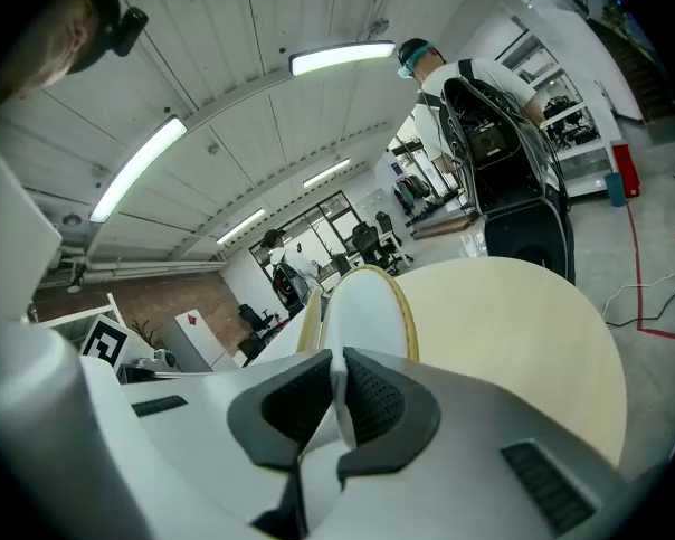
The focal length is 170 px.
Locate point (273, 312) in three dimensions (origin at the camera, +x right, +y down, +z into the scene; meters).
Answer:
(-1.869, 1.247, 4.712)

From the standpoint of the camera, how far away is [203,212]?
2.458 meters

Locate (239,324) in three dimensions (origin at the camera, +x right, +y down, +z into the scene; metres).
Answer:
(-2.598, 1.475, 4.066)

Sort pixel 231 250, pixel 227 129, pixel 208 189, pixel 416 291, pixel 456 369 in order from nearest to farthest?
pixel 456 369, pixel 416 291, pixel 227 129, pixel 208 189, pixel 231 250

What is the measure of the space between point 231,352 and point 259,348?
63.5 cm

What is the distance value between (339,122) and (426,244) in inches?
118.35

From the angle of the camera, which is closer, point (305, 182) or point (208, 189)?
point (208, 189)

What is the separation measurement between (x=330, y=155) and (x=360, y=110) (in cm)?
107.1

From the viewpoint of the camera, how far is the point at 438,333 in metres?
0.350

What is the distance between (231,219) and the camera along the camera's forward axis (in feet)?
11.001

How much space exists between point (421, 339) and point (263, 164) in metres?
3.148

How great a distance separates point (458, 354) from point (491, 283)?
23.1cm

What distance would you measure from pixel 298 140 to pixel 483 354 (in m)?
3.264

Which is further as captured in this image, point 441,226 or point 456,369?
point 441,226

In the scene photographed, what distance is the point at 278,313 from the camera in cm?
473.4

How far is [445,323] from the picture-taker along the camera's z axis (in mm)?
362

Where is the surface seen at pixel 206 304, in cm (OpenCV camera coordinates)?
(-296.7, 80.7, 325.6)

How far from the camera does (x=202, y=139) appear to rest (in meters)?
1.262

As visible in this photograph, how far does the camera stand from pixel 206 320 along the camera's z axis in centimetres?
300.4

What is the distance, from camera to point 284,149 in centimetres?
236.5

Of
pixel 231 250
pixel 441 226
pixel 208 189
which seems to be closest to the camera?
pixel 208 189

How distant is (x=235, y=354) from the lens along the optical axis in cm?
321.2

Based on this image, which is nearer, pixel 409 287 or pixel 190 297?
pixel 409 287
